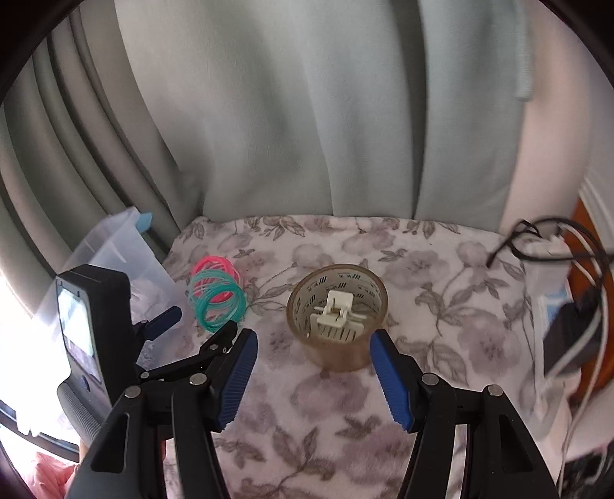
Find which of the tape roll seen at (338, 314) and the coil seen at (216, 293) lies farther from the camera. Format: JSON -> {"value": "coil"}
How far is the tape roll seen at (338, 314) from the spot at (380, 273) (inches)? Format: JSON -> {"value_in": 3.7}
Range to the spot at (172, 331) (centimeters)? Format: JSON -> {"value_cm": 27.0}
